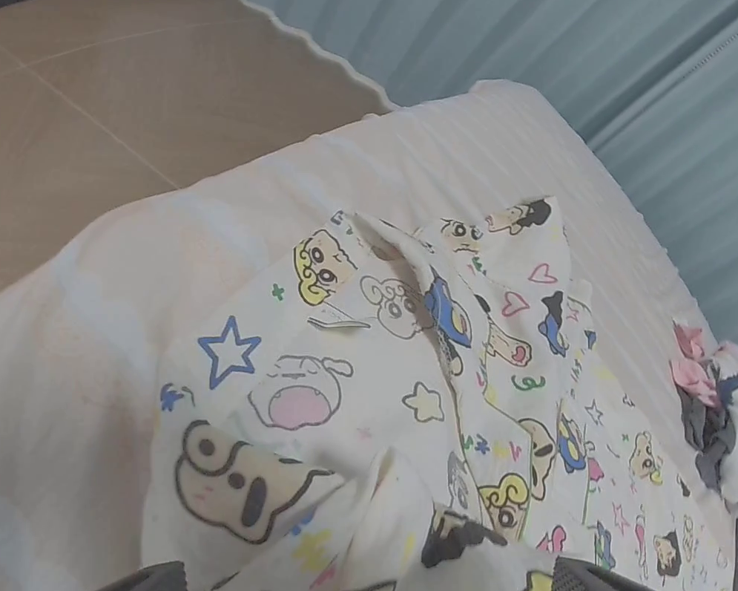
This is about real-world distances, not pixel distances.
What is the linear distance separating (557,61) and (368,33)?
70.2cm

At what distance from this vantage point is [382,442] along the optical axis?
16.0 cm

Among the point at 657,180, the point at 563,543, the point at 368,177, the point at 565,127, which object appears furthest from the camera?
the point at 657,180

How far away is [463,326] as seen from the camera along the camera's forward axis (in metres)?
0.22

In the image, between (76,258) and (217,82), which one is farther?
(217,82)

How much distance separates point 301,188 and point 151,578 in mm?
222

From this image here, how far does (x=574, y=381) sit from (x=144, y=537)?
1.011 ft

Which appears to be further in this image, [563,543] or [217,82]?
[217,82]

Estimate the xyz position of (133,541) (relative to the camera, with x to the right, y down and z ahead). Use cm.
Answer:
(-7.5, 7.3, 9.2)

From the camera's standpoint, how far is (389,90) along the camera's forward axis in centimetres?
150.2

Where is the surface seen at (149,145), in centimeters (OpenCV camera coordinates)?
(-47.2, -34.4, 77.3)

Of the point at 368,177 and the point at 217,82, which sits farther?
the point at 217,82

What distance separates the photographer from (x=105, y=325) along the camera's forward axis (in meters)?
0.13

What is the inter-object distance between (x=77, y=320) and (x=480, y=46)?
1509 mm

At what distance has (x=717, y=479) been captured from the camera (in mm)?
411

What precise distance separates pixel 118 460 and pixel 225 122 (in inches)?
40.24

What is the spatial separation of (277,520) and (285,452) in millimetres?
45

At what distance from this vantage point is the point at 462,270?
27.8cm

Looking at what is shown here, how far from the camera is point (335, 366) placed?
0.17 meters

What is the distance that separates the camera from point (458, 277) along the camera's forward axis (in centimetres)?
25.5

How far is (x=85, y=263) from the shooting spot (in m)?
0.15

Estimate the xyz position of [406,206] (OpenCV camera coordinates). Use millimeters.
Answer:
(27, -67, 291)

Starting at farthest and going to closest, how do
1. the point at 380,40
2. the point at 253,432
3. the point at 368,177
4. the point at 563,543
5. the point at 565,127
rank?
the point at 380,40, the point at 565,127, the point at 368,177, the point at 563,543, the point at 253,432
